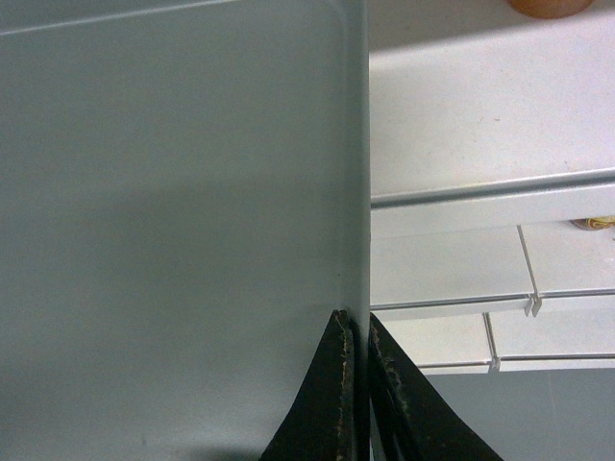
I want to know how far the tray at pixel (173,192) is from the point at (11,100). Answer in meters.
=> 0.092 m.
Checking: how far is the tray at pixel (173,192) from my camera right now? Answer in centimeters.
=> 12.9 cm.
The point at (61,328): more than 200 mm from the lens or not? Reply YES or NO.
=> NO.
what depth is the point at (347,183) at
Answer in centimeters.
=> 11.7 cm.
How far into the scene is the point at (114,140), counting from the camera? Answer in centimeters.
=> 14.0 cm.
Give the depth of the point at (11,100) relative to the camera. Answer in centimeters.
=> 15.7 cm.
